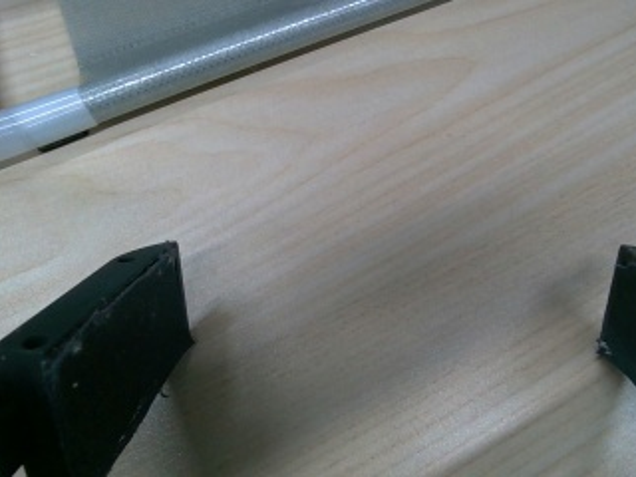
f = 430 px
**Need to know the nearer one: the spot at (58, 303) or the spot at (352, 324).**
spot at (58, 303)

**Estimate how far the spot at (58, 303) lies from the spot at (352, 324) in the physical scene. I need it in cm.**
6

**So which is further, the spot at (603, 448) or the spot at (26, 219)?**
spot at (26, 219)

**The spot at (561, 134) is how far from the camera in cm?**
12

